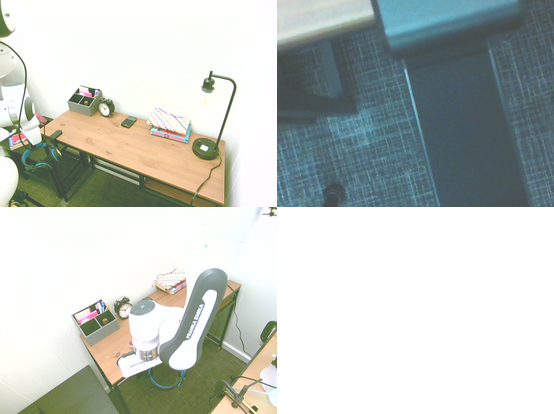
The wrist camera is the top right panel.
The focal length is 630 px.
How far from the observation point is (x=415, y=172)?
861 millimetres

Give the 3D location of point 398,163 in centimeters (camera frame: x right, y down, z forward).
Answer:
(-2.4, 8.4, 86.3)

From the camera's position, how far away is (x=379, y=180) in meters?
0.863

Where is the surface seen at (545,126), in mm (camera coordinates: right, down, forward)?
(175, 32, 855)

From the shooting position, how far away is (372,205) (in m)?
0.863

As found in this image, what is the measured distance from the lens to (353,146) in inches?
34.09

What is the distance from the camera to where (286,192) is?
2.848ft

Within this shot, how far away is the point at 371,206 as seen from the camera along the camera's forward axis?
0.863 m

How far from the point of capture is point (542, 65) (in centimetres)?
85.6

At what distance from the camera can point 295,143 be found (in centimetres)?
86.8

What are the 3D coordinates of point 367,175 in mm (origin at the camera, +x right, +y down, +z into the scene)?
(-66, 100, 864)

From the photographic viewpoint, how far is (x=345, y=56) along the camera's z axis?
0.864 metres
